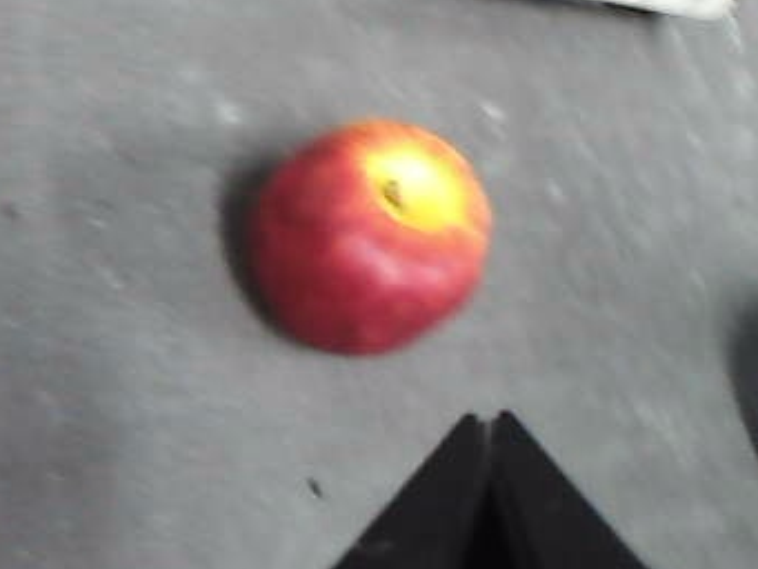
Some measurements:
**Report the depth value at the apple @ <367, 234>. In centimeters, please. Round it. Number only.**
29

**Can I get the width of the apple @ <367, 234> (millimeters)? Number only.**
78

